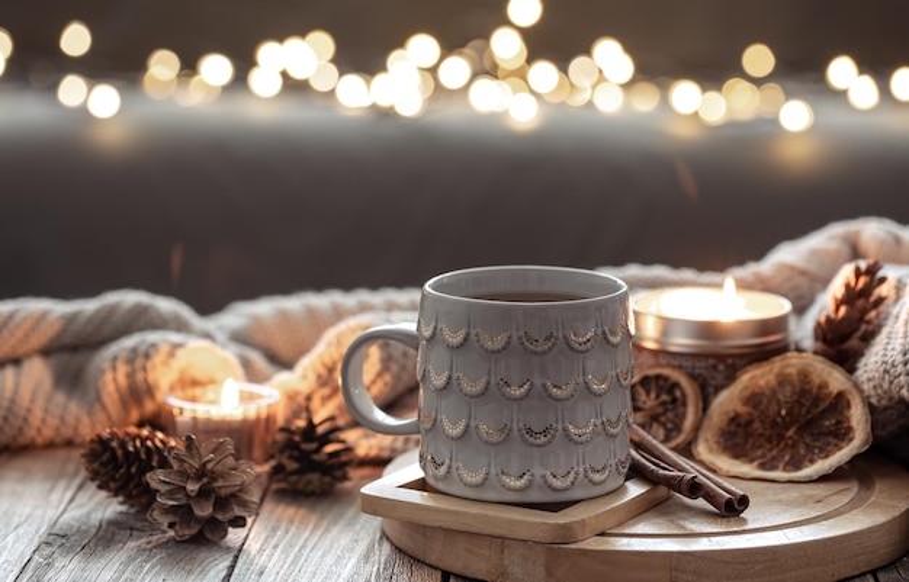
depth to the dried orange slice located at (784, 421)	83 cm
depth at the wooden coaster located at (506, 517)	73 cm
viewer distance to the gray ceramic mug	74 cm
camera depth of the candle in glass jar located at (709, 331)	85 cm
the pine cone located at (204, 489) z-depth	79 cm
real distance point (189, 357) to the cinnamon stick located at (707, 478)	27 cm
the gray ceramic mug located at (513, 382) to the pine cone located at (204, 489) dist	15 cm
greater camera distance (point (189, 357), the cinnamon stick located at (707, 478))	Point (189, 357)
